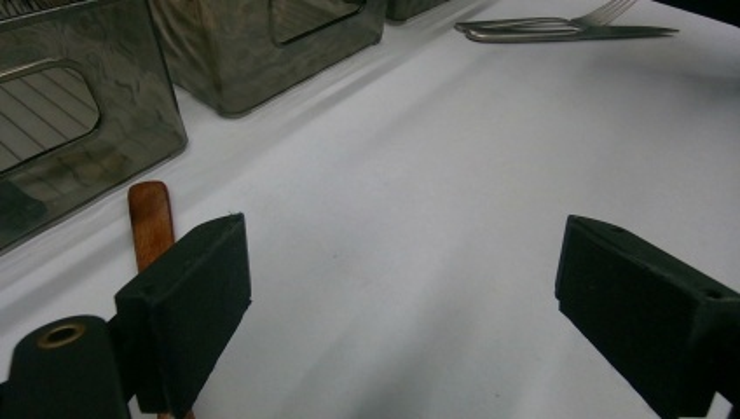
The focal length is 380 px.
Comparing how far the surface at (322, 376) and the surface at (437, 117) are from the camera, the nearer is the surface at (322, 376).
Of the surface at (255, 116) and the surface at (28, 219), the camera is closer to the surface at (28, 219).
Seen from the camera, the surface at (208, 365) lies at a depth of 3 inches.
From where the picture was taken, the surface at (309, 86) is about 10 inches away.
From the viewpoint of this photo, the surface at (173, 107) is 7 inches away.
